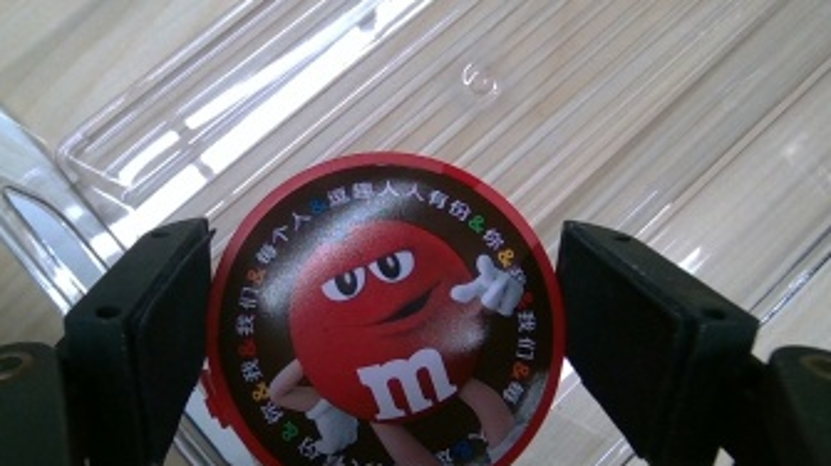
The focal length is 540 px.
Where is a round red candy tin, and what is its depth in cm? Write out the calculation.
Pixel: (383, 318)
Endpoints: (209, 333), (561, 333)
Span in the image = 561 − 209 = 352 px
True span ≈ 5.7 cm
Distance from the camera = focal length × true span / span in the image = 540 × 5.7 / 352 = 8.7 cm
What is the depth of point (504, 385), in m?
0.086
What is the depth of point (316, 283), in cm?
8.7
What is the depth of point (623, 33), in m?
0.193
